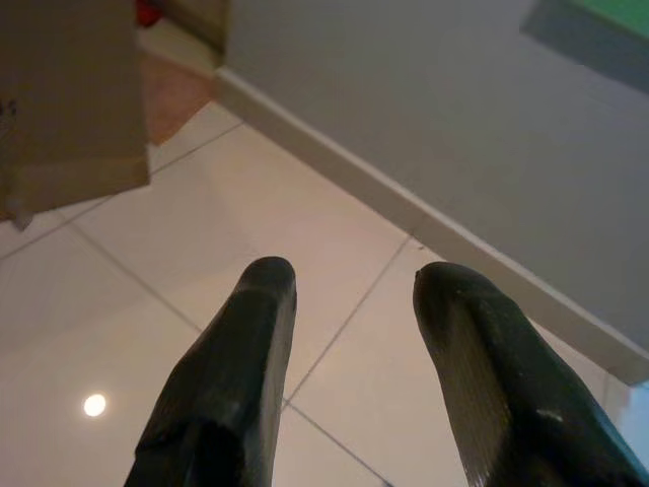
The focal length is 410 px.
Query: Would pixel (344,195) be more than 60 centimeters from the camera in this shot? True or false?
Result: true
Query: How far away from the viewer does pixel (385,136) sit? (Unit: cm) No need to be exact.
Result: around 94 centimeters
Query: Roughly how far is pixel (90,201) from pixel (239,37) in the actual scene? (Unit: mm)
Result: around 513 millimeters
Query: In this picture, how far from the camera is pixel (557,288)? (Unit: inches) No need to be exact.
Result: around 38 inches
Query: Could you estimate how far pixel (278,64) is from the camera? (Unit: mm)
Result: around 977 millimeters
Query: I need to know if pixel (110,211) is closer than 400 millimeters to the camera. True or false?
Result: false
